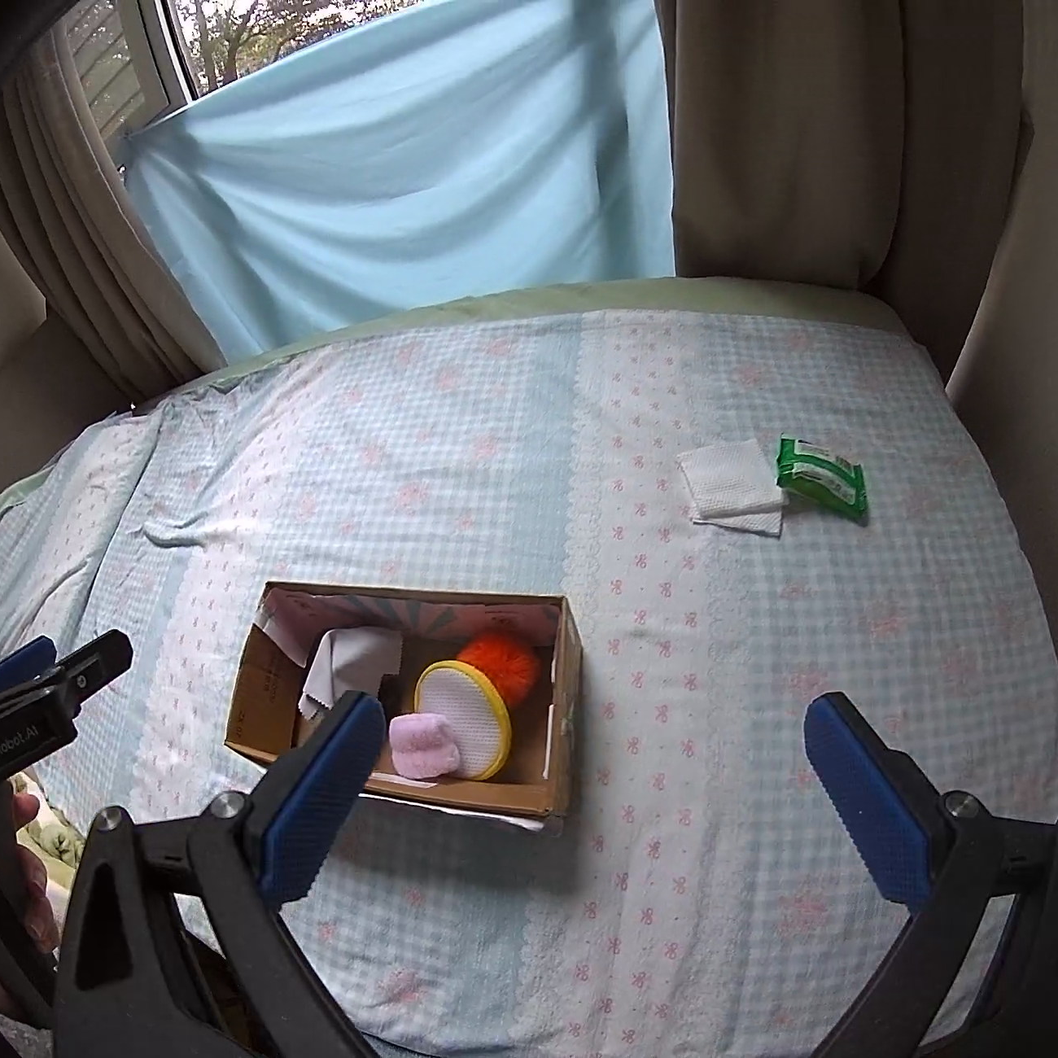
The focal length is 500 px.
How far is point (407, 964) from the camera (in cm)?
31.9
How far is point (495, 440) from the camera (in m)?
0.610
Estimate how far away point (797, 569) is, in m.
0.471
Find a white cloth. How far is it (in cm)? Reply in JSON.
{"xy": [732, 479], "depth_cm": 52.5}
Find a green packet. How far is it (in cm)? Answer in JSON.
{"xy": [817, 475], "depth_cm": 47.5}
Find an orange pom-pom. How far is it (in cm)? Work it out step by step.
Position in the image: (500, 655)
Edge pixels: (477, 636), (531, 689)
Span in the image = √((531 − 477)² + (689 − 636)²) = 76 px
Actual span ≈ 6.4 cm
Depth = focal length × actual span / span in the image = 500 × 6.4 / 76 = 42.1 cm
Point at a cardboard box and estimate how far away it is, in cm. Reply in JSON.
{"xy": [528, 795], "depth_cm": 35.0}
